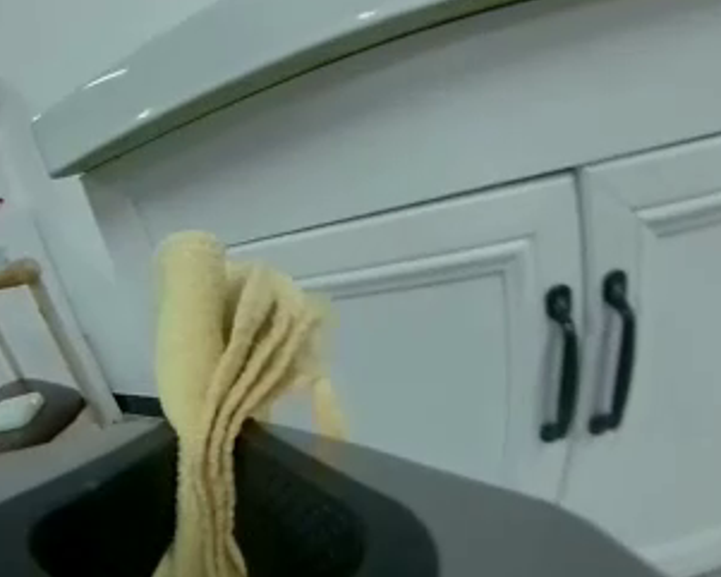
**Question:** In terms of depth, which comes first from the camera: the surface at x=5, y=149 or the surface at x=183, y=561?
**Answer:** The surface at x=183, y=561 is the nearer one.

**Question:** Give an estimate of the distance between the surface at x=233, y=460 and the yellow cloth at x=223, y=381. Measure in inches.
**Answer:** Around 0.9 inches, point to point.

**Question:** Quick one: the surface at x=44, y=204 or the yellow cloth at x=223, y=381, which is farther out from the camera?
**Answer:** The surface at x=44, y=204 is the farther one.

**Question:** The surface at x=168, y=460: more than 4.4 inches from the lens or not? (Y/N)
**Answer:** N

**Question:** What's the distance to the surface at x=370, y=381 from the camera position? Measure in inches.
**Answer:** 11.2 inches or so.

